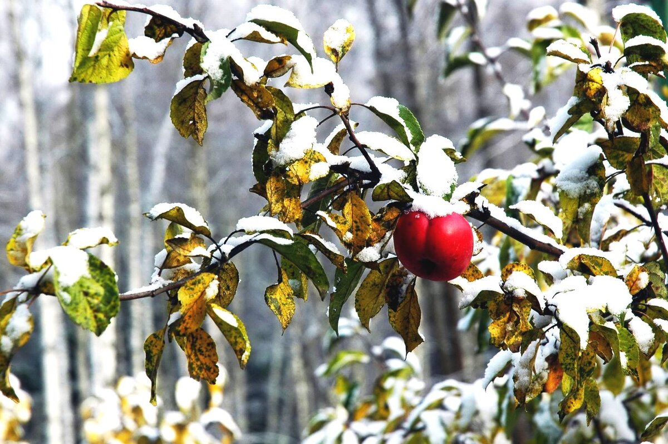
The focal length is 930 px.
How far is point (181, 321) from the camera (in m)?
0.780
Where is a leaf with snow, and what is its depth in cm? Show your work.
Pixel: (84, 287)
Edges: (60, 247), (106, 327)
Apparent span = sqrt((106 - 60)^2 + (327 - 247)^2) = 92 px
Actual span: about 7.2 cm
Depth = focal length * actual span / apparent span = 930 * 7.2 / 92 = 72.8 cm
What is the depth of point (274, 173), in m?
0.826
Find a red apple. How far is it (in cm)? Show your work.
Pixel: (433, 244)
Edges: (393, 234), (471, 254)
Apparent span = sqrt((471 - 393)^2 + (254 - 234)^2) = 81 px
Actual span: about 7.2 cm
Depth = focal length * actual span / apparent span = 930 * 7.2 / 81 = 82.7 cm
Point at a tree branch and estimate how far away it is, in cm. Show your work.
Pixel: (514, 233)
Edges: (470, 211), (560, 255)
Apparent span = sqrt((560 - 470)^2 + (255 - 211)^2) = 100 px
Actual span: about 9.7 cm
Depth = focal length * actual span / apparent span = 930 * 9.7 / 100 = 90.2 cm
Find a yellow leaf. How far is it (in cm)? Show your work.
Pixel: (101, 47)
Edges: (100, 83), (101, 8)
Apparent span = sqrt((101 - 100)^2 + (83 - 8)^2) = 75 px
Actual span: about 6.4 cm
Depth = focal length * actual span / apparent span = 930 * 6.4 / 75 = 79.4 cm
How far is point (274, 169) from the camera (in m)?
0.824
